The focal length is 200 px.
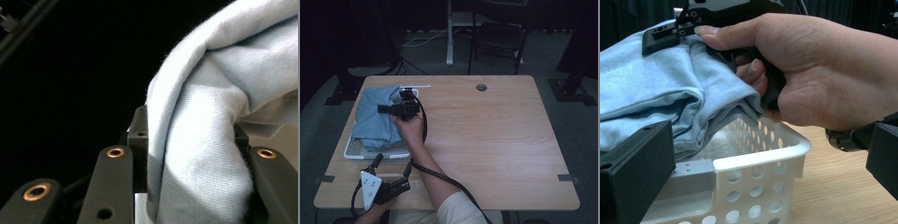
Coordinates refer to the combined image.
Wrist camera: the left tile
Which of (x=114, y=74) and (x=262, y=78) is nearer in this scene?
(x=262, y=78)

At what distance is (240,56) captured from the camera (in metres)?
0.074

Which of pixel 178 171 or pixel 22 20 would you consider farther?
pixel 22 20

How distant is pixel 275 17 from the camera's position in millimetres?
72

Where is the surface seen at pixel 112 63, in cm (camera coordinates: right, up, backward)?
(-14.5, 19.5, -81.2)

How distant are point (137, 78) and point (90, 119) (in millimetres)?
262

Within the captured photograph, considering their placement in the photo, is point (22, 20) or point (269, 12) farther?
point (22, 20)

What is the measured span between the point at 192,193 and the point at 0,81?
0.835m

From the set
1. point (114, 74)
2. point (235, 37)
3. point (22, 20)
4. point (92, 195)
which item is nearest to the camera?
point (92, 195)

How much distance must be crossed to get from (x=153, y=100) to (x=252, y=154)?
0.143 ft

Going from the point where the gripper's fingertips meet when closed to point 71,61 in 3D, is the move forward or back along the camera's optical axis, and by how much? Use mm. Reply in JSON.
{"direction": "forward", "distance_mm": 649}

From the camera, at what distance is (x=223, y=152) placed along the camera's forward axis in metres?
0.064

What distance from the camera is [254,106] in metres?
0.082

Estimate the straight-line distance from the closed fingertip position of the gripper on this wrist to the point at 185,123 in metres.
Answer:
0.041

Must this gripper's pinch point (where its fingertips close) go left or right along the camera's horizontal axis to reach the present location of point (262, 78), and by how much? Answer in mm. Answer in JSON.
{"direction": "right", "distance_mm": 29}

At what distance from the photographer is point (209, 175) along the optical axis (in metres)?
0.063

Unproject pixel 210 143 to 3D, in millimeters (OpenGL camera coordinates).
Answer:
(20, -10, -64)

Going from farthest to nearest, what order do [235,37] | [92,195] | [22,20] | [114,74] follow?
[114,74]
[22,20]
[235,37]
[92,195]

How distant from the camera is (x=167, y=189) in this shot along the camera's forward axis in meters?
0.070

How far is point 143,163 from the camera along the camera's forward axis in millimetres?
81

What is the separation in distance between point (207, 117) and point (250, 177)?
24mm

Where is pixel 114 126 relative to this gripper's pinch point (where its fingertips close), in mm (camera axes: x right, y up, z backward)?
(-167, -57, -789)

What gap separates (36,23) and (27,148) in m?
0.476

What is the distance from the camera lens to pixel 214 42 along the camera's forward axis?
0.075 metres

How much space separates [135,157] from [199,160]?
0.027 meters

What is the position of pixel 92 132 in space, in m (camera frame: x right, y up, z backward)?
(-0.241, -0.086, -0.883)

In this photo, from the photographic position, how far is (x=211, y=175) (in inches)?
2.50
